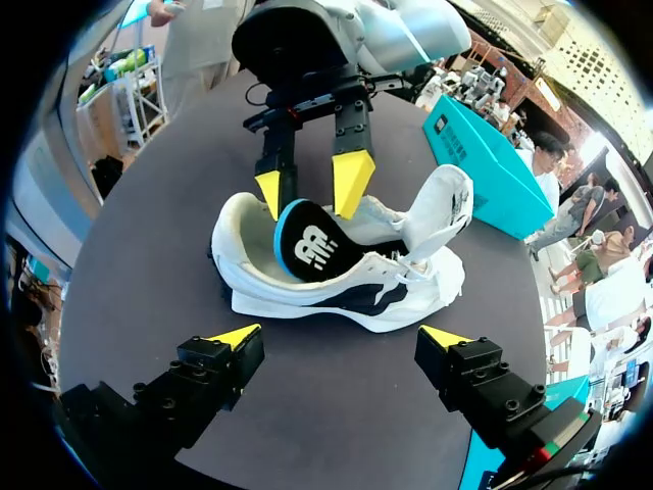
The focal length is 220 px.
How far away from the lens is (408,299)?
204 millimetres

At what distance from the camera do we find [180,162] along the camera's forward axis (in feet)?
0.860

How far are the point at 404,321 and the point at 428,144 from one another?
0.502 m

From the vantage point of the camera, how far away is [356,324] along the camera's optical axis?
233mm

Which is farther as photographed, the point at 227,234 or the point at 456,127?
the point at 456,127

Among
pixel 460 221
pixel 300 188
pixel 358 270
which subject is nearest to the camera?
pixel 460 221

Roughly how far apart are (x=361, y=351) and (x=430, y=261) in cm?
12.2

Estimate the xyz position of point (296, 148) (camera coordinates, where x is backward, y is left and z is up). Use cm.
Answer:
(-34.3, 7.7, 18.1)

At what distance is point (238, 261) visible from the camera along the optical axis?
0.436 feet

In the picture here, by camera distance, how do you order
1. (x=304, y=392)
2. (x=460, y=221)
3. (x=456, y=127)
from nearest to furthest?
(x=460, y=221) → (x=304, y=392) → (x=456, y=127)

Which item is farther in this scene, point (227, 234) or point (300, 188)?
point (300, 188)

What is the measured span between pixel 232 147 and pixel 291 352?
1.089 ft

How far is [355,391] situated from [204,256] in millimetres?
228

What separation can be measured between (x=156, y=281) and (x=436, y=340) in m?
0.276

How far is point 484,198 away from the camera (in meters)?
0.354

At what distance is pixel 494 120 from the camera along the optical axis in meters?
2.944

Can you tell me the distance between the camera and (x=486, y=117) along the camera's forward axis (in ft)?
9.757

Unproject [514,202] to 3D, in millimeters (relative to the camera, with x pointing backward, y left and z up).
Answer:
(-343, -377, 105)

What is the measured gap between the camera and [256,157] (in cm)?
30.9

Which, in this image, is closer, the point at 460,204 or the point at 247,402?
the point at 460,204

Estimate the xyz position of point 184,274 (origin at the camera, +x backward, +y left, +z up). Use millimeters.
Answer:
(-198, 179, -26)

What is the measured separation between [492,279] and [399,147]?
1.152 feet

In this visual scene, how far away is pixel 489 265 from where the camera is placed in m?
0.354
